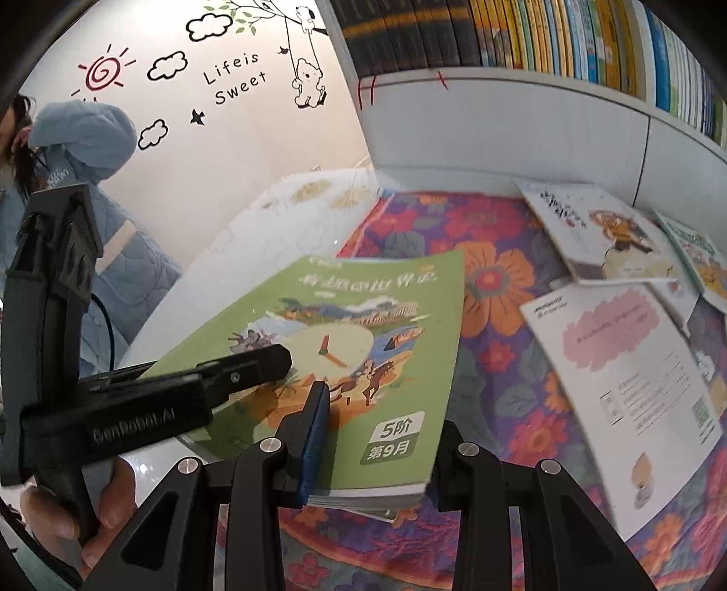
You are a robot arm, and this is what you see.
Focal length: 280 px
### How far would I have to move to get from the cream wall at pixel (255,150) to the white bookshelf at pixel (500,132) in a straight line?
roughly 1410 millimeters

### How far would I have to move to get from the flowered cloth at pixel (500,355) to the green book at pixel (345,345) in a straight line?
roughly 125 millimeters

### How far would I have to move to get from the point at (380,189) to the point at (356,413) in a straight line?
roughly 404 millimeters

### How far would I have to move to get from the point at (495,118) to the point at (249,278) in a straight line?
roughly 432 millimeters

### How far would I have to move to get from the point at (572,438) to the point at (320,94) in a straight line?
roughly 2156 millimeters

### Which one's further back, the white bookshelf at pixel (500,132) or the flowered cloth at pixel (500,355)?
The white bookshelf sits farther back.

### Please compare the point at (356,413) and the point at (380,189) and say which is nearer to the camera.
Closer: the point at (356,413)

